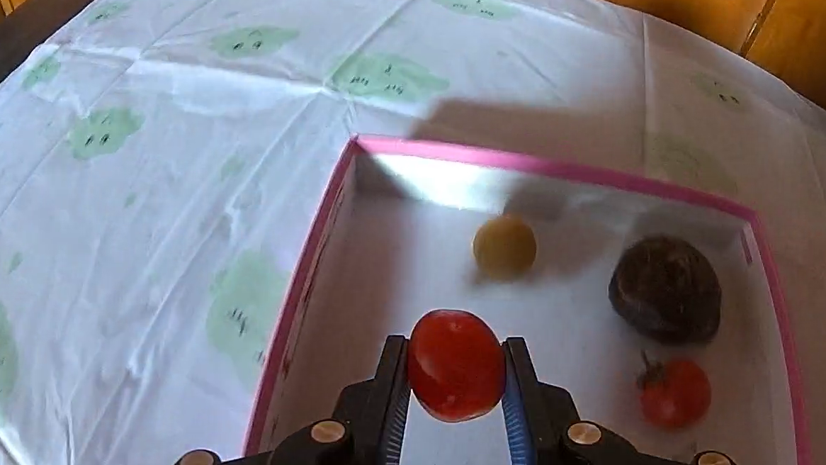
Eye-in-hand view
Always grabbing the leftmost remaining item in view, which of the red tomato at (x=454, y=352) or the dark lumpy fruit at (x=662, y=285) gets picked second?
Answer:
The dark lumpy fruit.
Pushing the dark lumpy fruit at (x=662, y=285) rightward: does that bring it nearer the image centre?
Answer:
No.
